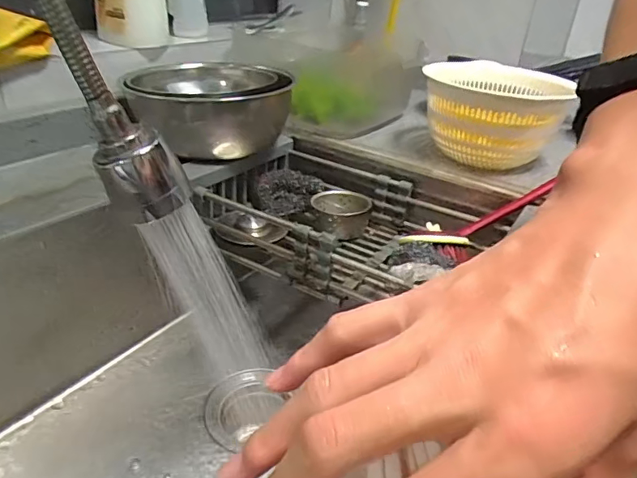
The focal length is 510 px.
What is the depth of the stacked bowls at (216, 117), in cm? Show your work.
Edges: (120, 87), (292, 87)
Actual size ~ 21.2 cm
Size in the image = 292 - 120 = 172 px
Distance from the camera = focal length * actual size / size in the image = 510 * 21.2 / 172 = 62.9 cm
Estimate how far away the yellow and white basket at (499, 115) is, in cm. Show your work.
Edges: (426, 99), (576, 99)
Actual size ~ 19.6 cm
Size in the image = 576 - 426 = 150 px
Distance from the camera = focal length * actual size / size in the image = 510 * 19.6 / 150 = 66.6 cm
